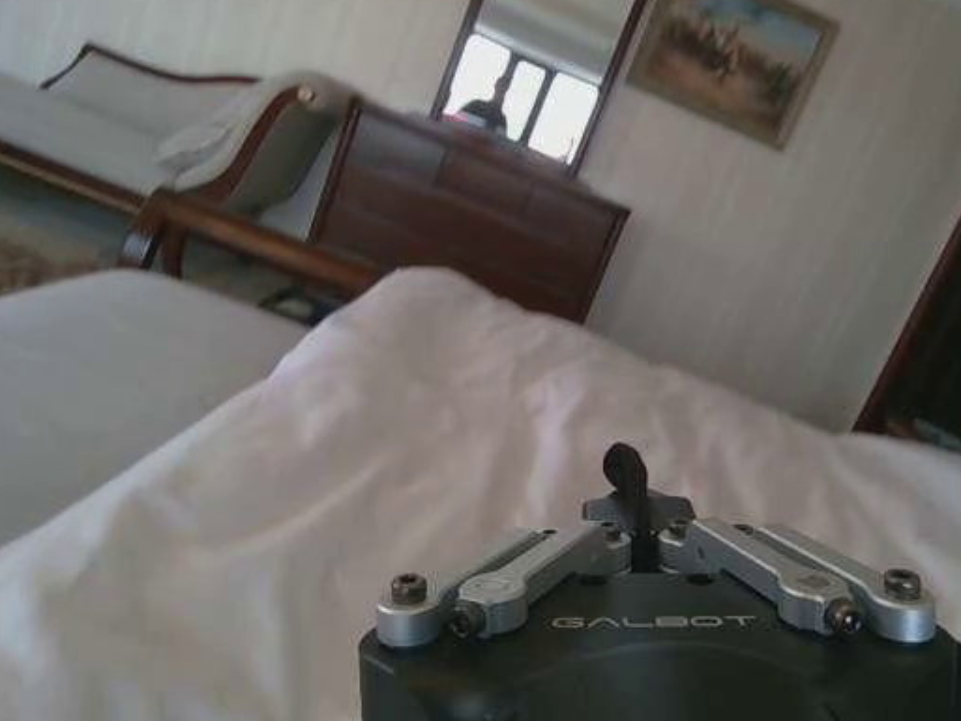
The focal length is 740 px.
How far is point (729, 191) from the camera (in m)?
3.499
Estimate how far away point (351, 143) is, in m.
2.842
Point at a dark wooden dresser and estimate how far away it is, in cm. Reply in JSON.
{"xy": [424, 191], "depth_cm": 290.6}
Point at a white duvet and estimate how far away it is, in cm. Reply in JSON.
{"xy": [178, 622], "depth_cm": 36.2}
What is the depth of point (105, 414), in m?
0.866
